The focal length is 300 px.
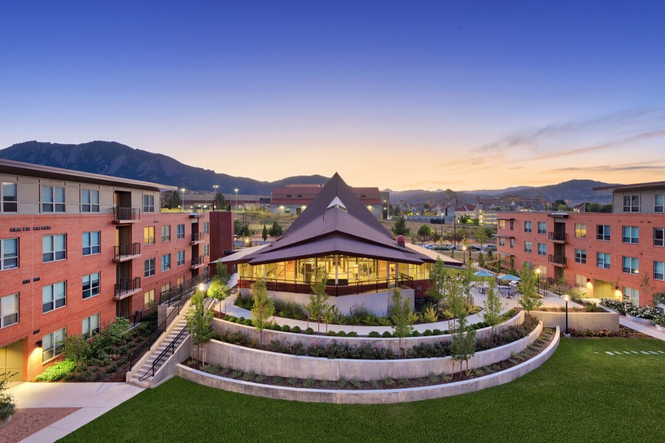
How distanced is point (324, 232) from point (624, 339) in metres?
21.0

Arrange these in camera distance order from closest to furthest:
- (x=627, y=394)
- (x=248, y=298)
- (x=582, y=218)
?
(x=627, y=394), (x=248, y=298), (x=582, y=218)

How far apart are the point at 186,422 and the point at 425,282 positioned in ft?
56.5

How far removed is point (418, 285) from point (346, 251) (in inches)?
287

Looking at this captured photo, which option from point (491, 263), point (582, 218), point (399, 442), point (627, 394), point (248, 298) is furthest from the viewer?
point (491, 263)

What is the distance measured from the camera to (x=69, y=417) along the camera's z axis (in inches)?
463

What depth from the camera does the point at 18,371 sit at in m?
15.1

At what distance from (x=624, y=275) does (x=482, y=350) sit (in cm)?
2247

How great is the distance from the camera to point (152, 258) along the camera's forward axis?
85.1ft

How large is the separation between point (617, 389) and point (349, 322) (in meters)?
12.3

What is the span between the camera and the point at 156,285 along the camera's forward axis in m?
26.4

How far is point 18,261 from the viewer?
14.9m

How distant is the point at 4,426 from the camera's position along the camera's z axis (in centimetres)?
1123

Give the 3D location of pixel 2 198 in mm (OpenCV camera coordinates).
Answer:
(-17103, -1198, 15469)

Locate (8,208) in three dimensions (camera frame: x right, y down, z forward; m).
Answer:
(-17.09, -0.67, 15.72)

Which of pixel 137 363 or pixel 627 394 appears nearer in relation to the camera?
pixel 627 394

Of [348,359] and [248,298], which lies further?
[248,298]

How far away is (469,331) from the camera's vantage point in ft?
44.4

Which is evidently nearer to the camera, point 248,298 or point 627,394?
point 627,394

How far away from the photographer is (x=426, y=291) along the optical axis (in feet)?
71.9

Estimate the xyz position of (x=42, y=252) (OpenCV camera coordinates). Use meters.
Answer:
(-15.80, 1.70, 16.27)

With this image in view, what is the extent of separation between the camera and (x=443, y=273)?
21406 mm

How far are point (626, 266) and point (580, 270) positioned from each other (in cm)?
562
